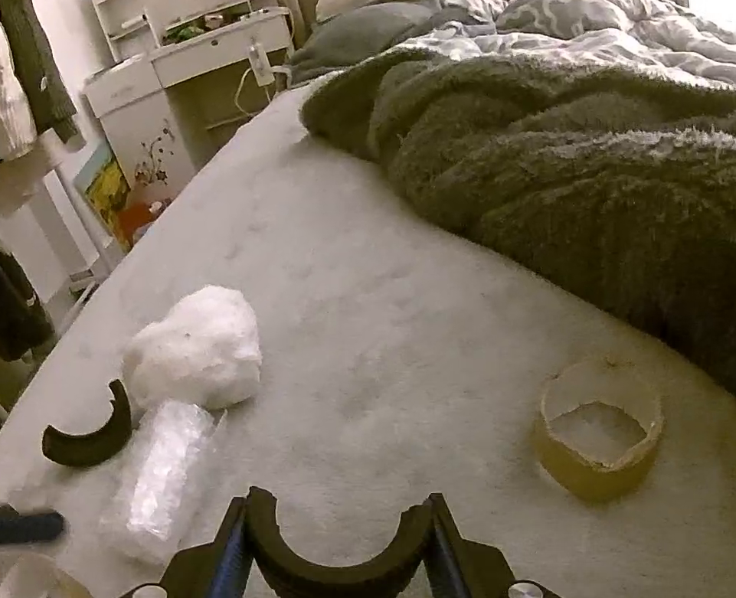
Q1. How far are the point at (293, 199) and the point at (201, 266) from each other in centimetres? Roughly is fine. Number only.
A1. 11

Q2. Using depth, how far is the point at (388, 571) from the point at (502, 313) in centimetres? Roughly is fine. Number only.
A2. 15

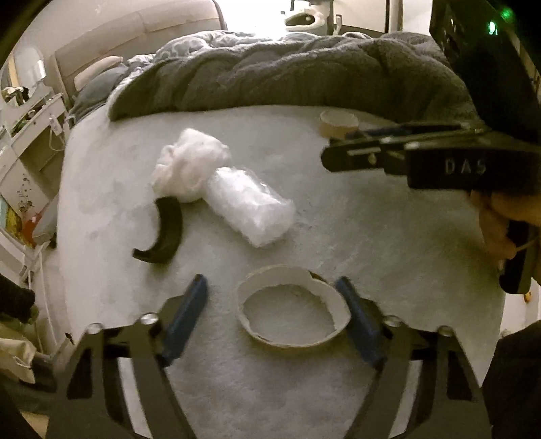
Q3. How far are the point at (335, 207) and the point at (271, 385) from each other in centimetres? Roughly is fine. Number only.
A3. 12

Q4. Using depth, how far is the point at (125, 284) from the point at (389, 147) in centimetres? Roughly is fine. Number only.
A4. 19

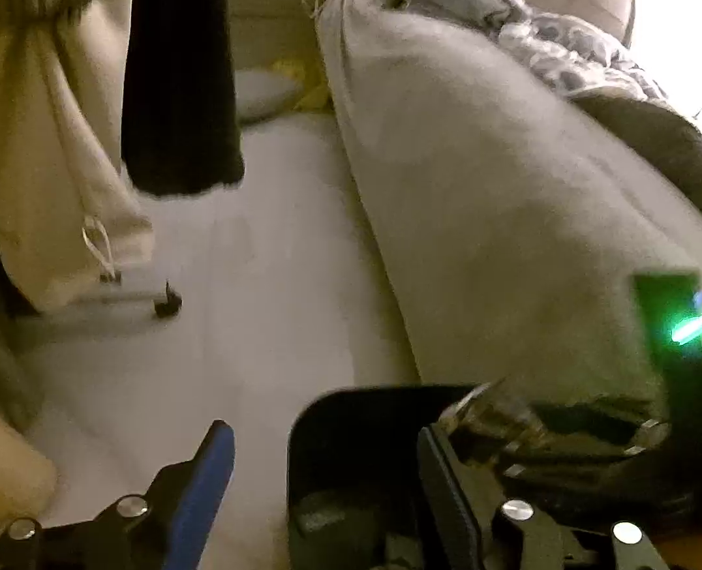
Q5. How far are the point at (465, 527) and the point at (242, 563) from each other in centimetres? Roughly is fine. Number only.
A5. 49

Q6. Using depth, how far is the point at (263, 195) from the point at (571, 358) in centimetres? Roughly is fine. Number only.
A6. 78

